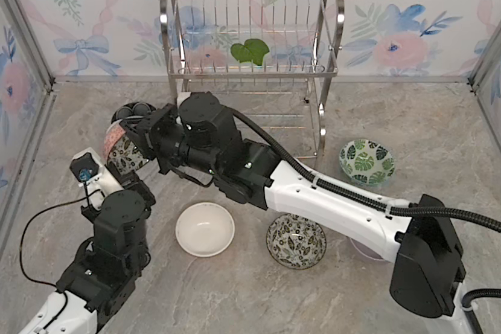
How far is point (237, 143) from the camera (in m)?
0.634
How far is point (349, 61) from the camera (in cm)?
123.2
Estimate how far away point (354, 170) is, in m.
1.038
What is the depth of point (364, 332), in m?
0.830
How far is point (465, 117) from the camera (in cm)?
115.3
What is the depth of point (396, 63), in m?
1.236
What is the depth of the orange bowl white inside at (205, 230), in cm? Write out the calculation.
Actual span: about 12.1 cm
Edge pixels: (184, 208), (226, 251)
Apparent span = sqrt((226 - 184)^2 + (251 - 208)^2) = 60 px
Focal length: about 450 px
Depth = focal length * actual span / apparent span = 450 * 12.1 / 60 = 90.8 cm
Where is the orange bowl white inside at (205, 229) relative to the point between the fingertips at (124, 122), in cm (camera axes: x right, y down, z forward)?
12.4, 21.9, 17.7
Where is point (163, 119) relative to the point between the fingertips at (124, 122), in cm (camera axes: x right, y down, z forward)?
7.8, -0.4, -7.6
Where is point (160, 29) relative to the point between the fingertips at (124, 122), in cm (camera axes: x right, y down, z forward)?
5.4, -16.4, 4.2
